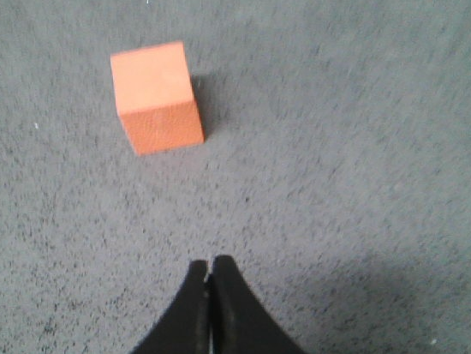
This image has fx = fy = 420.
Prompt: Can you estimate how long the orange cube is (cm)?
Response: 8.2 cm

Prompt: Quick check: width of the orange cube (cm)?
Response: 5.7 cm

